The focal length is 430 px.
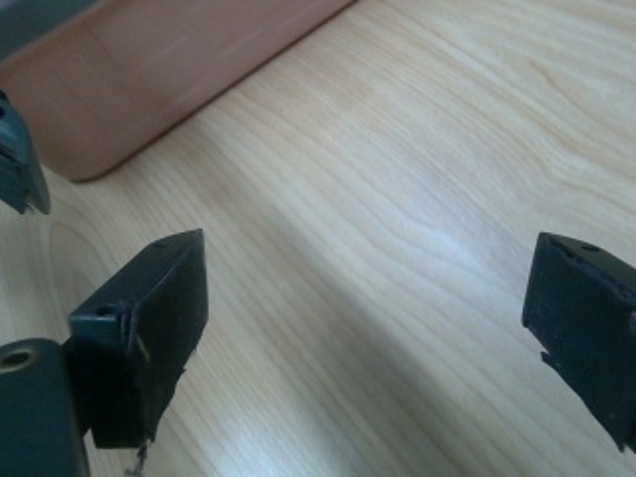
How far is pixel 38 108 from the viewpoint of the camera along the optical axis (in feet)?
0.610

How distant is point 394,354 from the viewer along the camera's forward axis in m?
0.149

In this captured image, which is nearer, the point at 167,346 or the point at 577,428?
the point at 167,346

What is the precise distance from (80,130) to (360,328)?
0.525 feet

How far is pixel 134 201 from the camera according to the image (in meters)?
0.217

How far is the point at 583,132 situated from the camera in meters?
0.175

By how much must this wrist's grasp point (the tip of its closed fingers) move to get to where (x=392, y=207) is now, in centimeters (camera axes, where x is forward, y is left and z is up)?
(6.7, -2.1, 1.9)

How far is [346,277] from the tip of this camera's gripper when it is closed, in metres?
0.057

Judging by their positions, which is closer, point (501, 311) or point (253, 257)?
point (501, 311)

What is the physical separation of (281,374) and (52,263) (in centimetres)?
13.3

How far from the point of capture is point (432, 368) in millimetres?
144

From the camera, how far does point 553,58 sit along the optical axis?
0.651 ft

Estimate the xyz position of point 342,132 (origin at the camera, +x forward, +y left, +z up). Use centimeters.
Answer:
(20.7, -1.2, 5.1)

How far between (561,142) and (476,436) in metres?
0.121

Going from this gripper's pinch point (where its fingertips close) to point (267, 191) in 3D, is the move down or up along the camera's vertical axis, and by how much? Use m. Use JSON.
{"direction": "up", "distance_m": 0.028}

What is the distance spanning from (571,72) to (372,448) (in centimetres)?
18.0

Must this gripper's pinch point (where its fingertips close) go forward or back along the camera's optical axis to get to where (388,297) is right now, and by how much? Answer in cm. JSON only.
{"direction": "forward", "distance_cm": 4.8}

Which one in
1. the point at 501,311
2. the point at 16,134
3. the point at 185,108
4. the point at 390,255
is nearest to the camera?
the point at 16,134

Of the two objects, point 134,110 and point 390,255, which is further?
point 134,110

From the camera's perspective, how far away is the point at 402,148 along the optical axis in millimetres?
193

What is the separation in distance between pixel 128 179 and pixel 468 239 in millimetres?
171

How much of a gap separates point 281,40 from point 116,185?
4.72 inches

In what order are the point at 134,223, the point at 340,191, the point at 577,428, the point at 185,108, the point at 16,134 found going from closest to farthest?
1. the point at 16,134
2. the point at 577,428
3. the point at 340,191
4. the point at 134,223
5. the point at 185,108

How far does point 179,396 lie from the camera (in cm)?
16.1

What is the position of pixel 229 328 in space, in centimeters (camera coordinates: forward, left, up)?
(16.9, 3.4, -3.5)

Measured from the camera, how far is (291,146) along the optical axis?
210 millimetres

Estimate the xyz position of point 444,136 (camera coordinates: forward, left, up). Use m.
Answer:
(0.191, -0.056, 0.046)
